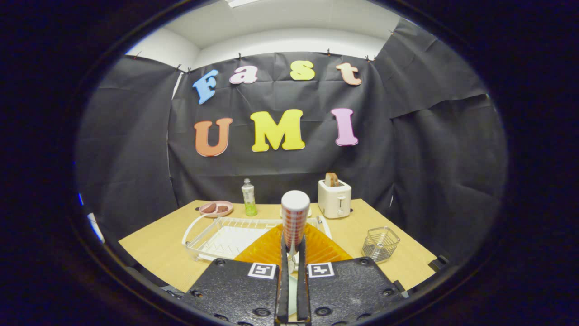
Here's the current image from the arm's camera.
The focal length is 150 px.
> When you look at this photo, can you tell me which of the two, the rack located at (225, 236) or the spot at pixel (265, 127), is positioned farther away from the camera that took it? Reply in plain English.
The spot at pixel (265, 127) is further away.
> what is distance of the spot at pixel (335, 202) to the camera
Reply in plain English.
I'd say 61.2 centimetres.
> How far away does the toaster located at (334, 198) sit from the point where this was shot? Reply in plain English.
About 61.2 centimetres from the camera.
